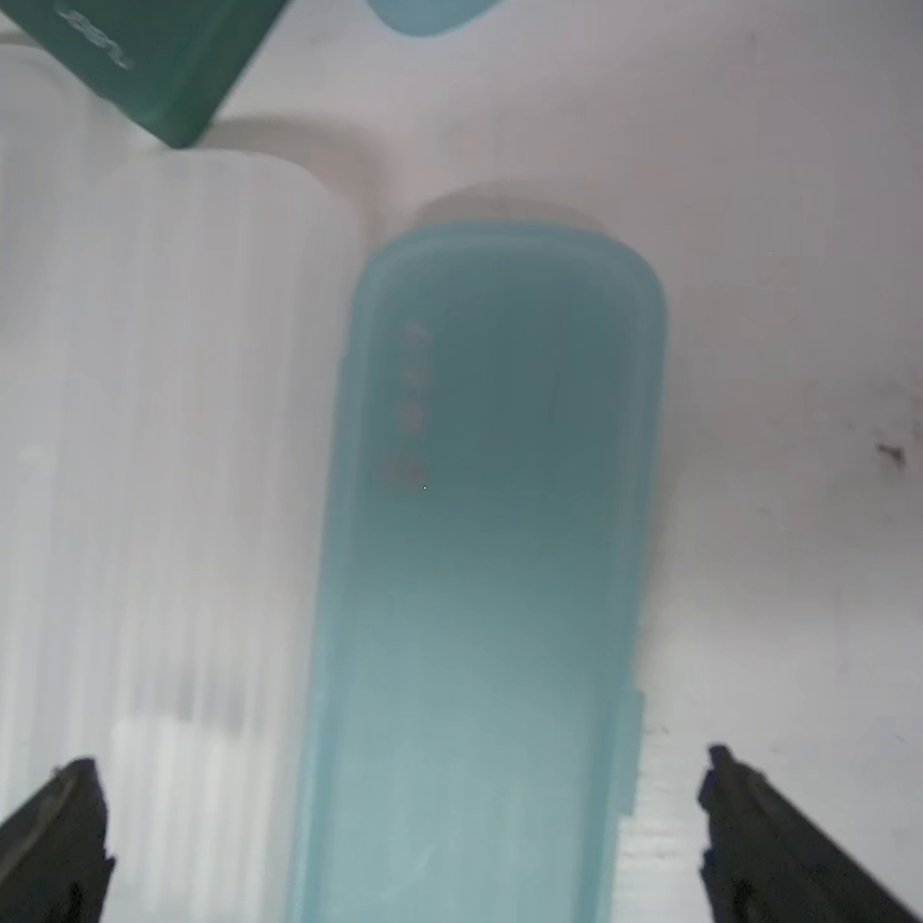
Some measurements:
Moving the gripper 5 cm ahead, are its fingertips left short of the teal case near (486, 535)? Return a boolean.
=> True
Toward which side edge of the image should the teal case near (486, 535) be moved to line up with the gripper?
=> left
